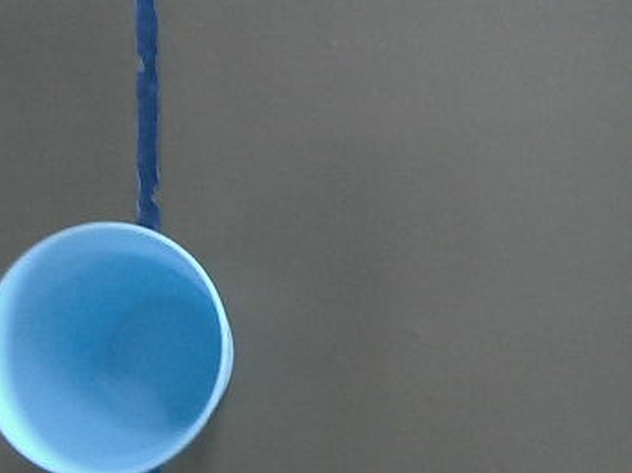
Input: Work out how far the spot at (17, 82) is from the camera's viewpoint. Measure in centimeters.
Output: 36.4 centimeters.
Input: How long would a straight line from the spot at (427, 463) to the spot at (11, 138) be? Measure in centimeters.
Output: 22.0 centimeters.
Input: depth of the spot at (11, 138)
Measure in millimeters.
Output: 360 millimeters.
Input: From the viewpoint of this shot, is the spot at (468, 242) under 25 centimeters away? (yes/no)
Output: No.
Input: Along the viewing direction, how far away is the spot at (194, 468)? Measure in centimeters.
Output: 33.3 centimeters.
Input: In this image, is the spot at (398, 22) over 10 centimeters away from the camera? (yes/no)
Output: Yes.
